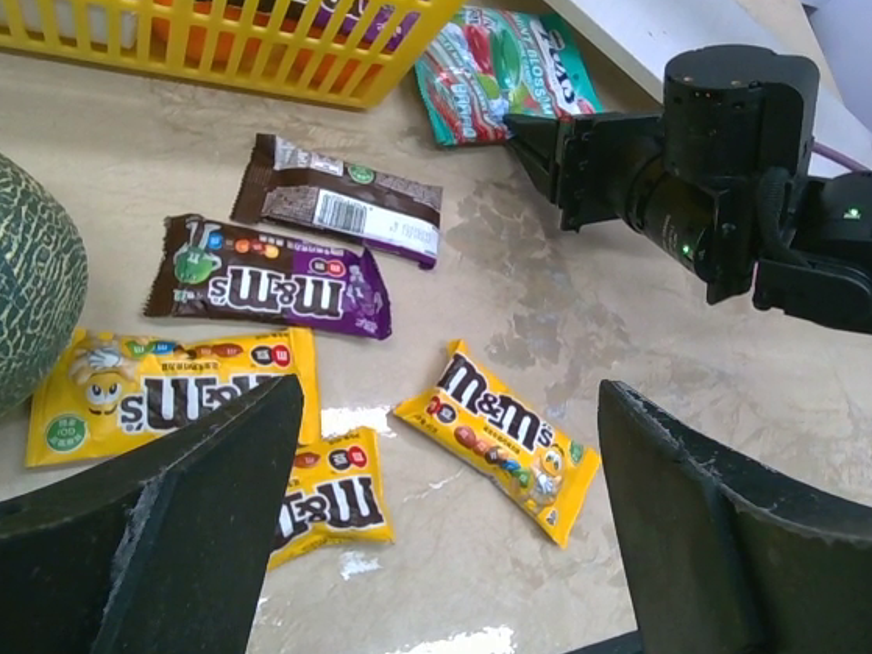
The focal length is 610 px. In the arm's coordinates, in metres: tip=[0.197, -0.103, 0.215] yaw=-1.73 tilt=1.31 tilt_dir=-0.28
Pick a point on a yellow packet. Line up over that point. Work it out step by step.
Yellow packet: pixel (473, 414)
Going straight down, the gripper lands at: (300, 486)
Error right in the picture ~ 0.097 m
Error up in the picture ~ 0.048 m
Picture right, in the arm's axes = (cos(yaw), sin(yaw)) = (cos(-1.73), sin(-1.73)) = (-0.159, -0.987)
Picture up, in the arm's axes = (-sin(yaw), cos(yaw)) = (0.987, -0.159)
Move = error right * picture right + error up * picture up = 0.097 * (-0.159, -0.987) + 0.048 * (0.987, -0.159) = (0.032, -0.103) m
Target = tip + move = (0.197, -0.103) + (0.032, -0.103) = (0.229, -0.206) m
Distance to move = sqrt(0.032**2 + (-0.103)**2) = 0.108 m
Lined up to begin with (within 0.02 m)? 0.108 >= 0.02, so no
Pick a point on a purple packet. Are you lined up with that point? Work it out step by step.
Purple packet: pixel (223, 272)
Going straight down, the gripper lands at: (300, 486)
Error right in the picture ~ -0.053 m
Error up in the picture ~ 0.108 m
Picture right, in the arm's axes = (cos(yaw), sin(yaw)) = (cos(-1.73), sin(-1.73)) = (-0.159, -0.987)
Picture up, in the arm's axes = (-sin(yaw), cos(yaw)) = (0.987, -0.159)
Move = error right * picture right + error up * picture up = -0.053 * (-0.159, -0.987) + 0.108 * (0.987, -0.159) = (0.115, 0.035) m
Target = tip + move = (0.197, -0.103) + (0.115, 0.035) = (0.312, -0.068) m
Distance to move = sqrt(0.115**2 + 0.035**2) = 0.120 m
Lined up (within 0.02 m)? 0.120 >= 0.02, so no
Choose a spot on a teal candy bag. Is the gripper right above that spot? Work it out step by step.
Teal candy bag: pixel (496, 63)
Going straight down, the gripper lands at: (300, 486)
Error right in the picture ~ 0.107 m
Error up in the picture ~ 0.317 m
Picture right, in the arm's axes = (cos(yaw), sin(yaw)) = (cos(-1.73), sin(-1.73)) = (-0.159, -0.987)
Picture up, in the arm's axes = (-sin(yaw), cos(yaw)) = (0.987, -0.159)
Move = error right * picture right + error up * picture up = 0.107 * (-0.159, -0.987) + 0.317 * (0.987, -0.159) = (0.296, -0.156) m
Target = tip + move = (0.197, -0.103) + (0.296, -0.156) = (0.493, -0.259) m
Distance to move = sqrt(0.296**2 + (-0.156)**2) = 0.335 m
Lined up (within 0.02 m)? 0.335 >= 0.02, so no
